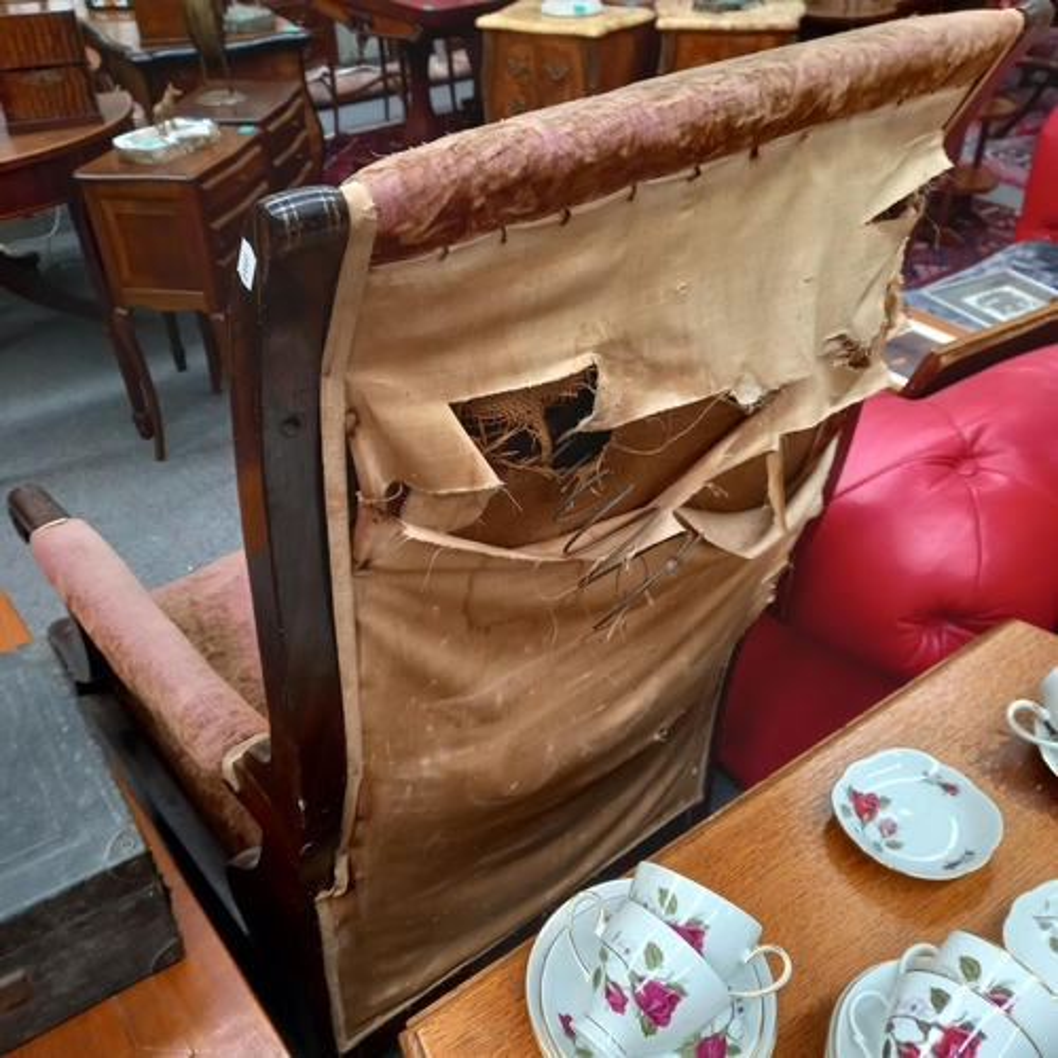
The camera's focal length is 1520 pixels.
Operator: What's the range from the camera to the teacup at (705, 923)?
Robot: ~93.5 cm
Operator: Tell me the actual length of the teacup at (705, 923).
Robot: ~11.6 cm
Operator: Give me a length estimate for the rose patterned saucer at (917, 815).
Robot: ~12.2 cm
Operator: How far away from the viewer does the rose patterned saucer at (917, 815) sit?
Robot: ~109.2 cm
